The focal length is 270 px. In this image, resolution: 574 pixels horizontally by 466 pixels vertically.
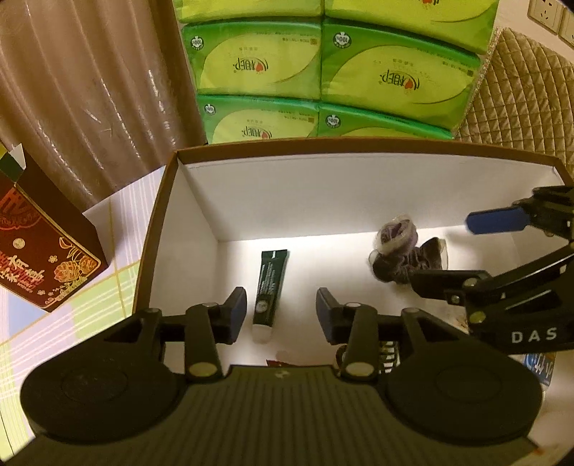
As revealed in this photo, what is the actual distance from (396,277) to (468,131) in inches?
22.15

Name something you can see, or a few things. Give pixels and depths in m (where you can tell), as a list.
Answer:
- checked worktop (72,322): 0.203 m
- curtain (90,89): 0.725 m
- open box (158,229): 0.131 m
- sock (402,256): 0.195 m
- dark green tube (270,291): 0.212 m
- red gift bag (43,258)

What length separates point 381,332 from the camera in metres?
0.089

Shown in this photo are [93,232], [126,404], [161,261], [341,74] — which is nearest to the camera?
[126,404]

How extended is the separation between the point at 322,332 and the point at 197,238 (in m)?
0.122

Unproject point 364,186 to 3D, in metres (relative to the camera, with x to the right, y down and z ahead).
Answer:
(0.058, -0.032, 0.186)

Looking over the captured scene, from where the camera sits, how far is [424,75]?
16.8 centimetres

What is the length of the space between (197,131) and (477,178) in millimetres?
1251

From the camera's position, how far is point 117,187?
45.00 inches

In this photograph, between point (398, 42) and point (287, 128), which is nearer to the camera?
point (398, 42)

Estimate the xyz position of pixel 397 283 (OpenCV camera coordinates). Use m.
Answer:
(0.097, 0.046, 0.212)

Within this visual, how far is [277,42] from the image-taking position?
0.182 metres

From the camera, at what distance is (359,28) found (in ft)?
0.505

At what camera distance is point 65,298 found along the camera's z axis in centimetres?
21.2

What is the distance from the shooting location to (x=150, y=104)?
93.7 cm

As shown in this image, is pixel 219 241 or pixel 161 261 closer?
pixel 161 261

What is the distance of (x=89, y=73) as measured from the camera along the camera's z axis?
672 mm

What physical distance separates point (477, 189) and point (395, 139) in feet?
0.362
